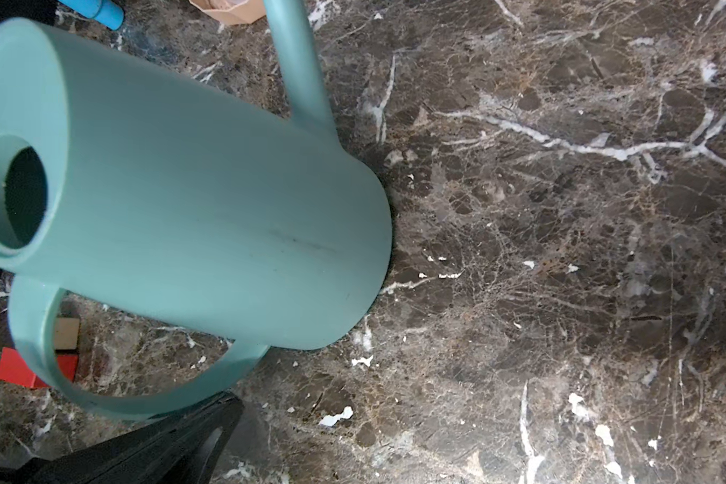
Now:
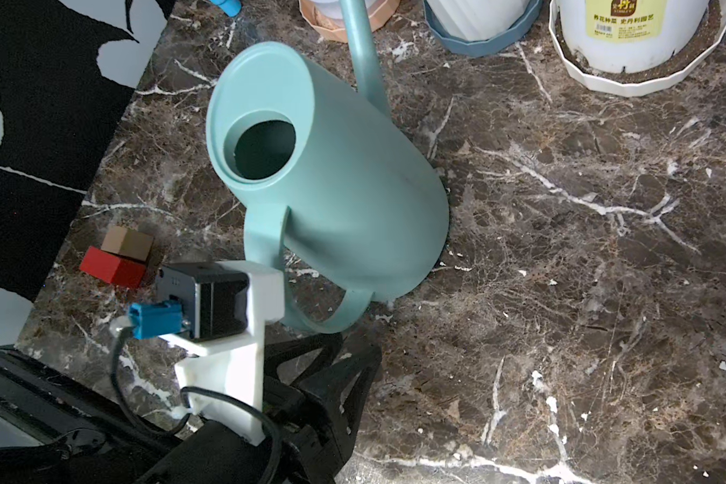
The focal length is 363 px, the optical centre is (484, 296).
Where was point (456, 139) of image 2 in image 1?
[408, 108]
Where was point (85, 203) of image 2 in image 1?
[0, 294]
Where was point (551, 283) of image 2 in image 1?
[571, 270]
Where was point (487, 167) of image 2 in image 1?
[455, 135]
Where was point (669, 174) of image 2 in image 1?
[706, 81]
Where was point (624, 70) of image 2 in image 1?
out of view
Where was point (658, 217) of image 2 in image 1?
[703, 145]
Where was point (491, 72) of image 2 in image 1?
[436, 10]
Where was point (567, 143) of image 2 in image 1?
[555, 75]
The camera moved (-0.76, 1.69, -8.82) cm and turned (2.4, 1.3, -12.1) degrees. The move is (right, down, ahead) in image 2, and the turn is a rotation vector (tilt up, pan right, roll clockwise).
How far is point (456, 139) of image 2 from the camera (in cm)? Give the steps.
Match in image 1: (408, 108)
Lens distortion: small, but non-square pixels can throw off triangulation
Estimated depth ~ 38.3 cm
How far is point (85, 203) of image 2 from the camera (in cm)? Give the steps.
Match in image 1: (0, 294)
Lens distortion: small
Corrected for the turn = (0, 294) rotated by (-2.4, -1.3, 12.1) degrees = (-11, 204)
Disparity in x = -11 - 85 = -96 px
Pixels from centre = -11 - 484 = -495 px
Depth = (focal length * move right - pixels from centre * move ahead) / disparity = (363 * (-0.76) - (-495) * (-8.82)) / (-96) = (-275.88 - 4365.9) / (-96) = -4641.78 / (-96) = 48.4 cm
